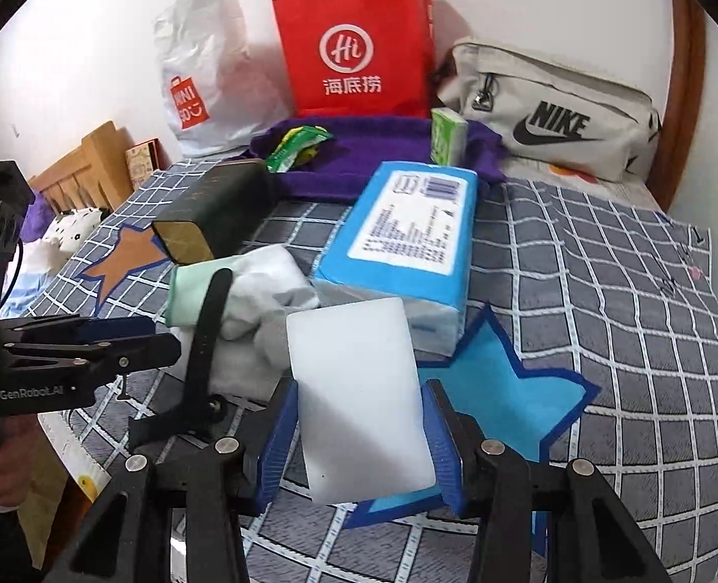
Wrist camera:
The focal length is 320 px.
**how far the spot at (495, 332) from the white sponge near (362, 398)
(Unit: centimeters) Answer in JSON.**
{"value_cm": 13.3}

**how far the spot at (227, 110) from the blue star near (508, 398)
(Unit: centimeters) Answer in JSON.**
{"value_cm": 55.2}

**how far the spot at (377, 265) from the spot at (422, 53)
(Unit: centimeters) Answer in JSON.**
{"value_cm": 38.7}

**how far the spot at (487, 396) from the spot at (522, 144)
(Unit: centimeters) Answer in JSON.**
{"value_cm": 38.3}

